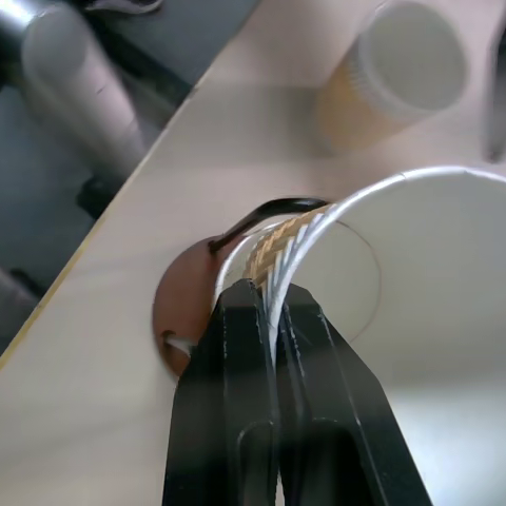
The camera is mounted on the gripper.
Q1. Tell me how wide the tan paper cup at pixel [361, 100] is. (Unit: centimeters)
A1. 6.1 centimetres

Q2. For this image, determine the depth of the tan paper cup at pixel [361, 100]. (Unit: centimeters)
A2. 24.6 centimetres

